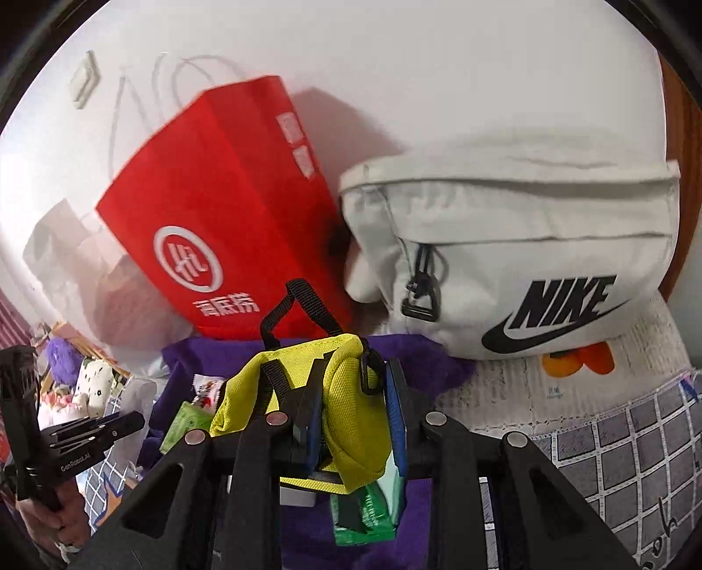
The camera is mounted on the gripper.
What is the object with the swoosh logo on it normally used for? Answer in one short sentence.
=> It is used for carrying small personal belongings.
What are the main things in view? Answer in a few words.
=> Red paper bag, grey Nike bag, yellow pouch, purple cloth, green packets, black gripper
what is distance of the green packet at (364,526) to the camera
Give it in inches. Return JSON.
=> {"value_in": 5.7}
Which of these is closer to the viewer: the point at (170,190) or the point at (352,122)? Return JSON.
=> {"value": "point at (170,190)"}
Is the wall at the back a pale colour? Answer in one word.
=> Yes
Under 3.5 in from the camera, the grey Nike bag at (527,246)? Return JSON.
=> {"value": false}
